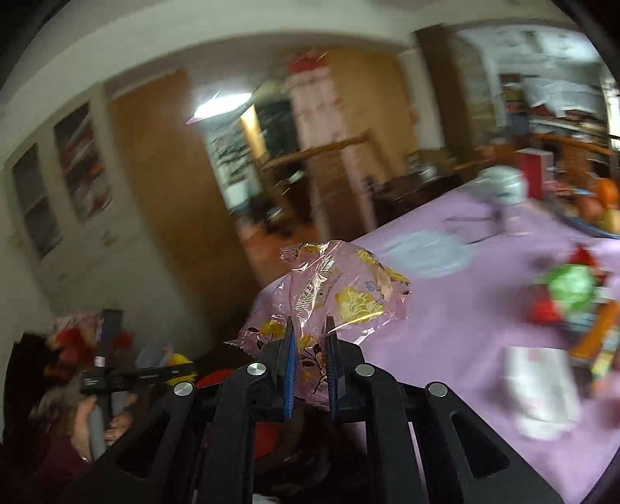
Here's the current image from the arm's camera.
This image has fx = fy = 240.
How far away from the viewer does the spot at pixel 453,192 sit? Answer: 58.6 centimetres.
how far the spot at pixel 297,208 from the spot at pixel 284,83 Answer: 185.6 centimetres.
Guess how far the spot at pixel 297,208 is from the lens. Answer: 351.1 centimetres.
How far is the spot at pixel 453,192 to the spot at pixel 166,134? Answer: 160.2 centimetres.
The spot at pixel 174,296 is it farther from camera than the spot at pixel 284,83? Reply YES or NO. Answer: NO.
